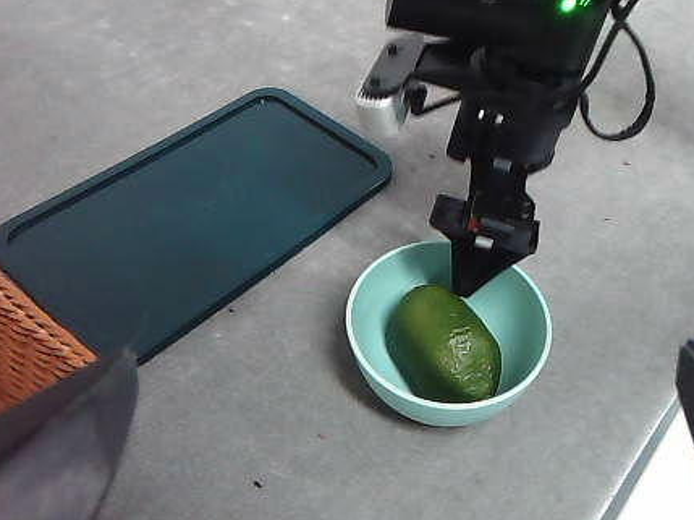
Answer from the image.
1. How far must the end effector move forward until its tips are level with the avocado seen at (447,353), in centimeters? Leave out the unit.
27.2
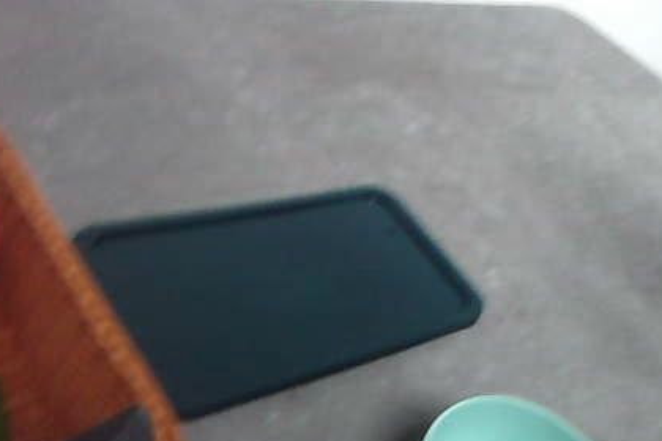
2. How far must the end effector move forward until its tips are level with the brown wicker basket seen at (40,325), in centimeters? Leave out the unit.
24.7
